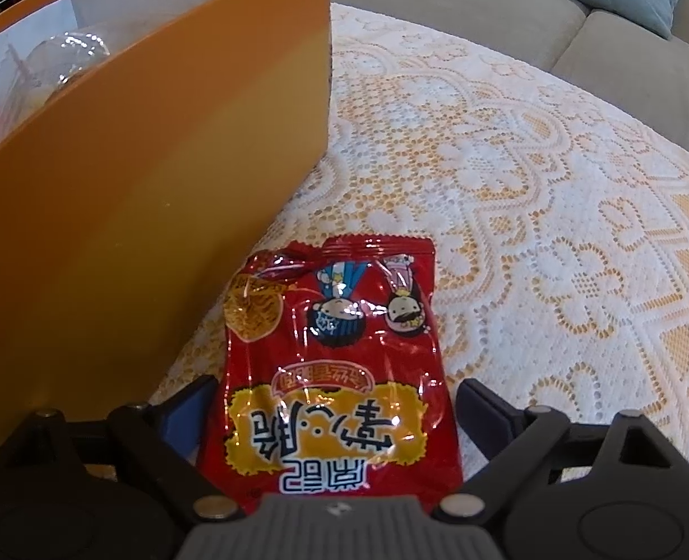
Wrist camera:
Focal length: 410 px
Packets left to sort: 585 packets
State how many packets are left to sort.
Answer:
585 packets
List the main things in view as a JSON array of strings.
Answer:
["red snack packet", "orange box", "clear plastic wrapping", "lace tablecloth", "grey sofa", "blue-grey cushion", "black gripper"]
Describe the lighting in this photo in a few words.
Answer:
Indoor light, with glossy reflections
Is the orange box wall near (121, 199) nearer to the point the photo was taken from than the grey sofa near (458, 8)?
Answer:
yes
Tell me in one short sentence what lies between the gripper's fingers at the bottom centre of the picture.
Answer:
It is a shiny red snack packet with cartoon figures on it.
